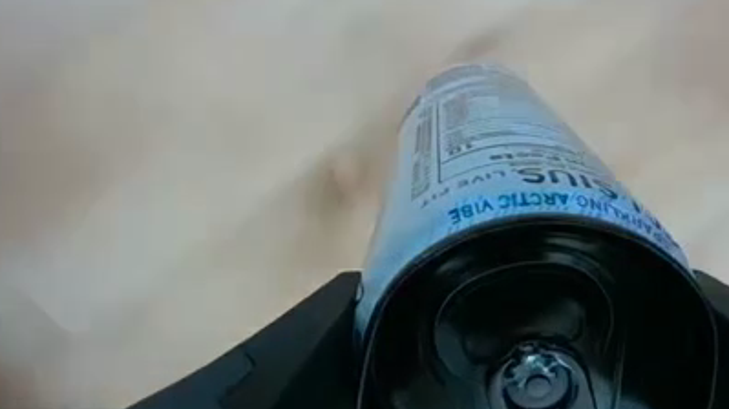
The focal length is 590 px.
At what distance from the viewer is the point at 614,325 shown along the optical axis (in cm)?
8.0

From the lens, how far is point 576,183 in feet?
0.273

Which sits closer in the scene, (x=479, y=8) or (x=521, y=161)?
(x=521, y=161)

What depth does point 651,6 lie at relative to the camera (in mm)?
243

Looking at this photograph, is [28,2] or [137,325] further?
[137,325]

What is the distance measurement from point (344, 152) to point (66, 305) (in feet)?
0.478

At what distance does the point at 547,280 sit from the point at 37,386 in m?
0.294

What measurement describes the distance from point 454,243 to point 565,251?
1.6 cm

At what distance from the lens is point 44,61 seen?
0.845ft

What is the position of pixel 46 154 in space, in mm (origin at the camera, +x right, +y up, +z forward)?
(-133, 21, 269)

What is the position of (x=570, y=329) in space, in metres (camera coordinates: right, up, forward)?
(0.029, -0.018, 0.081)

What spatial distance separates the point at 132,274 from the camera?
11.20 inches

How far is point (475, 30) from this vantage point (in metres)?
0.248

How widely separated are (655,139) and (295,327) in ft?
0.767

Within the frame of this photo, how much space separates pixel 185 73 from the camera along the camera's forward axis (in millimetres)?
258

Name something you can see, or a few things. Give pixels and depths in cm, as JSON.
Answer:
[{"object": "slim black-topped can", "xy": [523, 314], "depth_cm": 8.2}]

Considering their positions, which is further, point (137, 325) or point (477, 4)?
point (137, 325)

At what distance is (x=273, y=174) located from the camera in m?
0.269
